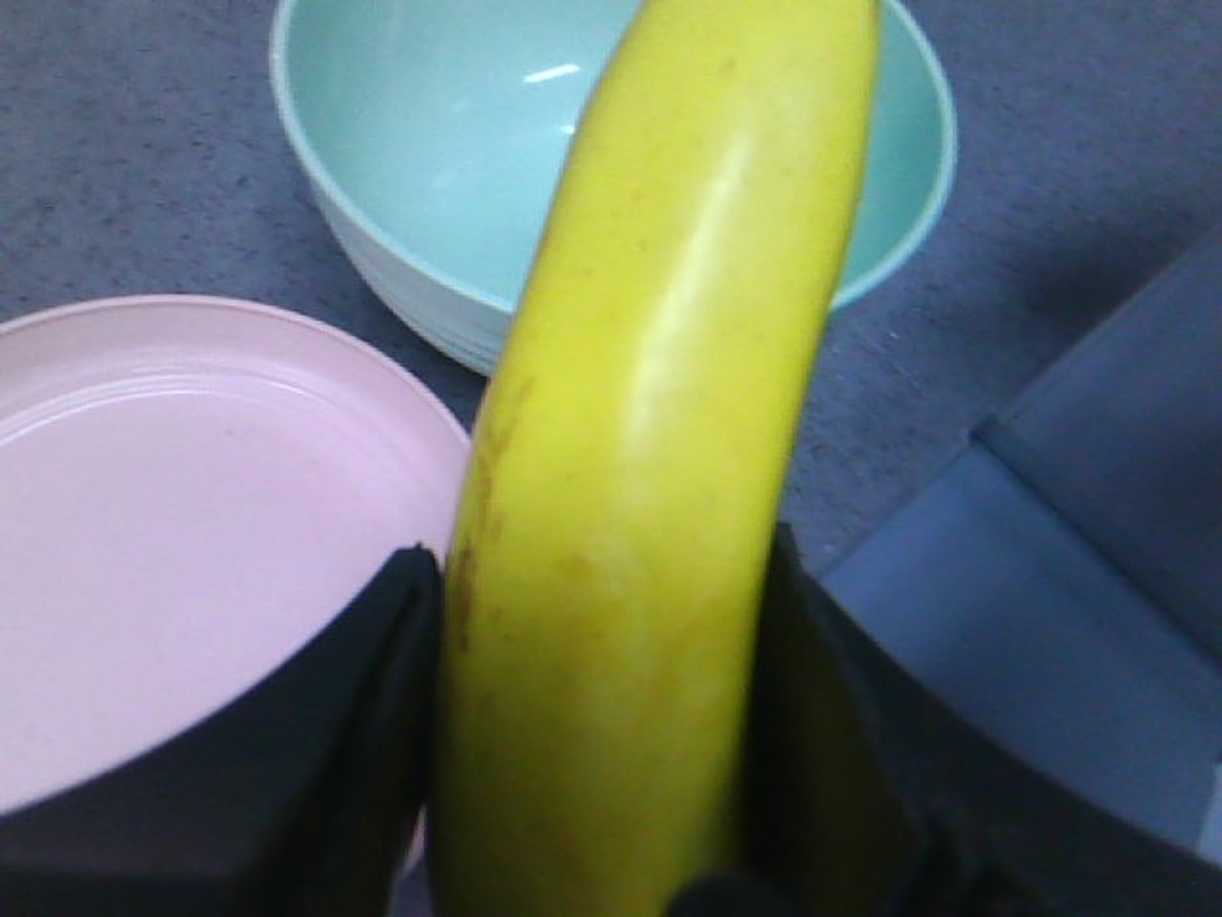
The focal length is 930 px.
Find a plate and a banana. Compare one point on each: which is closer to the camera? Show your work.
Plate: pixel (218, 463), depth ≈ 28.7 cm
Banana: pixel (642, 409), depth ≈ 10.5 cm
Depths: 10.5 < 28.7
Closer: banana
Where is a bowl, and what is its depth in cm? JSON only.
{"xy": [430, 113], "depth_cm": 34.0}
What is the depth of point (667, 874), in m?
0.105
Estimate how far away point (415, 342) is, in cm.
32.6
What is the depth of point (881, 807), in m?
0.076
